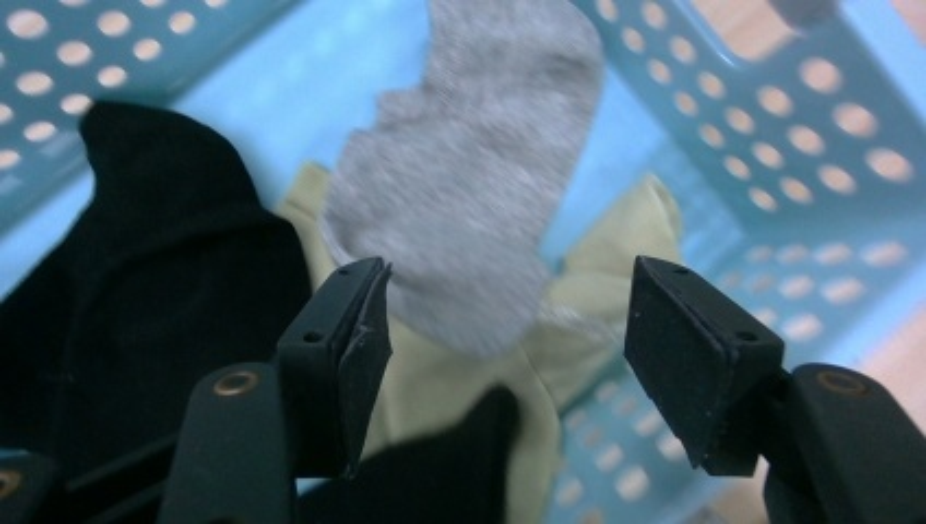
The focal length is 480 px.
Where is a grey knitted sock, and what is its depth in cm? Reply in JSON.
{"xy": [470, 186], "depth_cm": 17.5}
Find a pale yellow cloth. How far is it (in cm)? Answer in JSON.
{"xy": [610, 256], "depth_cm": 17.0}
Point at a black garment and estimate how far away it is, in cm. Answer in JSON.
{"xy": [164, 263], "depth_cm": 15.3}
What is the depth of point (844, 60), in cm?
11.8
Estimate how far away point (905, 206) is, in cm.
12.6
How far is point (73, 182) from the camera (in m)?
0.177
